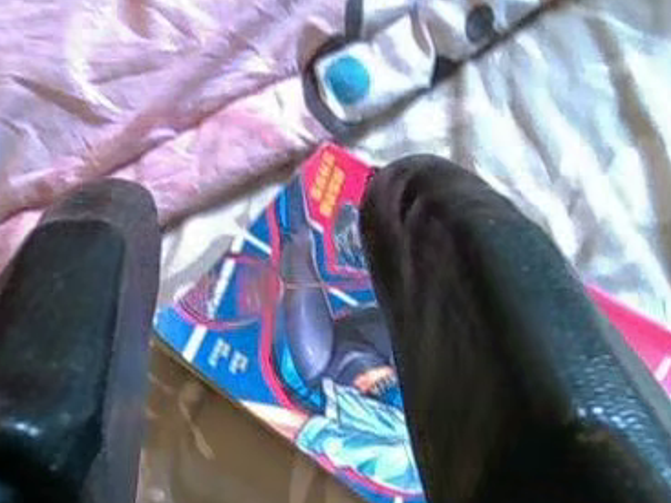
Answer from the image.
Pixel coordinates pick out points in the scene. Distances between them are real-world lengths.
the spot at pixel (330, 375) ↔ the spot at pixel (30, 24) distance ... 25.9 cm
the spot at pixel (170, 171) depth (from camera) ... 39.9 cm
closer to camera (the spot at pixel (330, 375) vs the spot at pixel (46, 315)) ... the spot at pixel (46, 315)
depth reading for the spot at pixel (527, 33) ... 46.4 cm
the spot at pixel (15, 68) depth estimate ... 39.3 cm
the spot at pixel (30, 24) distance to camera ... 40.8 cm
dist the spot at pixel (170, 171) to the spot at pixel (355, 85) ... 11.5 cm
